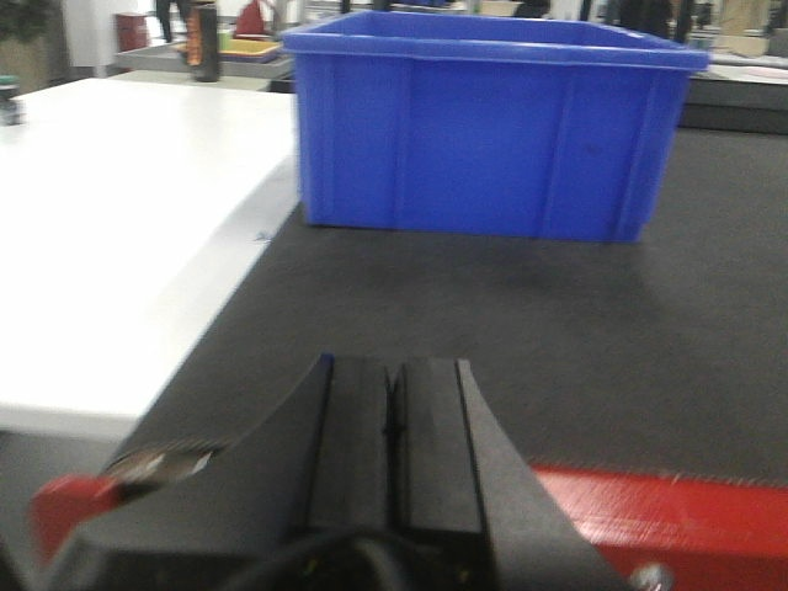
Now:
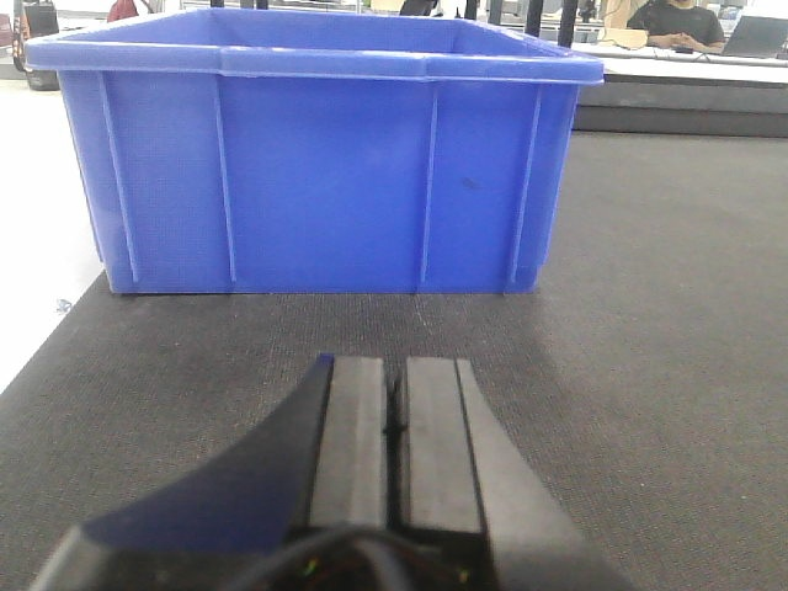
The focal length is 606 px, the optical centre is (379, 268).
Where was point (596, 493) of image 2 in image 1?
[680, 363]
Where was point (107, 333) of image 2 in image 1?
[312, 247]
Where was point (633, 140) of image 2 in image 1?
[739, 137]
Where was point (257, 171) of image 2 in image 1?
[426, 134]
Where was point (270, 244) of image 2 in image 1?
[428, 191]
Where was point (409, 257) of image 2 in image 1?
[535, 208]
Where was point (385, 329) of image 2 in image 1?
[516, 259]
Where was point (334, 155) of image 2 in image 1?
[485, 123]
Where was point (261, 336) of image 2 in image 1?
[422, 257]
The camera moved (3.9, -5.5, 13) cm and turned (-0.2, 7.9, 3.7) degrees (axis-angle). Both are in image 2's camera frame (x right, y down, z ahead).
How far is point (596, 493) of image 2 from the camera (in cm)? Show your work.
Match in image 1: (680, 363)
Lens distortion: small
Corrected for the turn = (680, 363) rotated by (0.2, -7.9, -3.7) degrees = (587, 340)
Disparity in y = 340 - 493 = -153 px
Pixels from centre = 340 - 268 = 72 px
Depth = (focal length * move down - pixels from centre * move ahead) / disparity = (606 * (-5.5) - 72 * 13) / (-153) = (-3333 - 936) / (-153) = -4269 / (-153) = 27.9 cm
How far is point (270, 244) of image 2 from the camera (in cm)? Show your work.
Match in image 1: (428, 191)
Lens distortion: small
Corrected for the turn = (428, 191) rotated by (0.2, -7.9, -3.7) degrees = (339, 189)
Disparity in x = 339 - 270 = 69 px
Pixels from centre = 339 - 379 = -40 px
Depth = (focal length * move right - pixels from centre * move ahead) / disparity = (606 * 3.9 - (-40) * 13) / 69 = (2363.4 - (-520)) / 69 = 2883.4 / 69 = 41.8 cm
